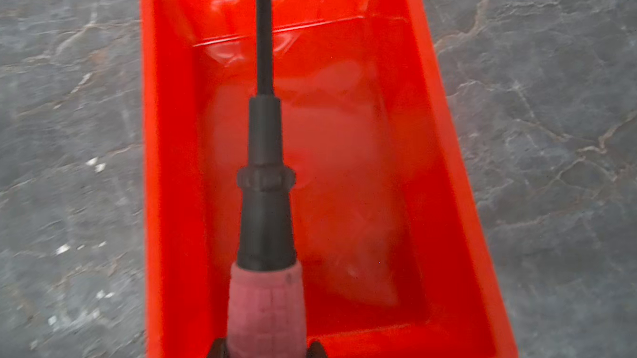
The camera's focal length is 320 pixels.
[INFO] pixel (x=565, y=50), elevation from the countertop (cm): 0.0
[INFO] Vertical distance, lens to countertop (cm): 18.8
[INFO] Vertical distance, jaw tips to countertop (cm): 8.5
